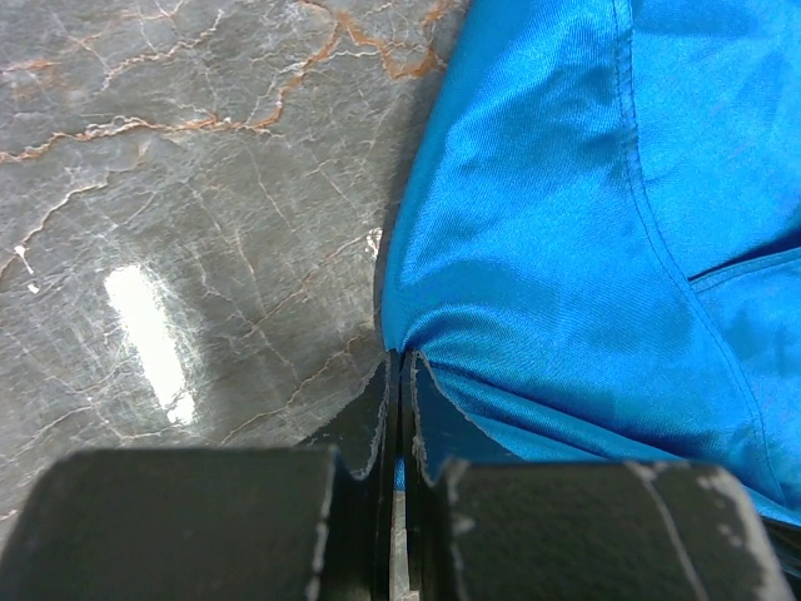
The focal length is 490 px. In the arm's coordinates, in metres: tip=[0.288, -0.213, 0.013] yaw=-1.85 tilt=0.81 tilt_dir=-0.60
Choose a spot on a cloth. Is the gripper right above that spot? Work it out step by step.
Cloth: pixel (593, 281)
Going straight down, the gripper lands at: (397, 360)
Gap right in the image ≈ 0.071 m
Gap up in the image ≈ 0.024 m
Image right, in the arm's axes = (cos(yaw), sin(yaw)) = (cos(-1.85), sin(-1.85)) = (-0.276, -0.961)
Image up, in the arm's axes = (-sin(yaw), cos(yaw)) = (0.961, -0.276)
Move = gap right × image right + gap up × image up = 0.071 × (-0.276, -0.961) + 0.024 × (0.961, -0.276) = (0.003, -0.075) m
Target = tip + move = (0.288, -0.213) + (0.003, -0.075) = (0.291, -0.288) m
Length of the move = √(0.003² + (-0.075)²) = 0.075 m
Lined up (within 0.02 m)? 0.075 ≥ 0.02, so no
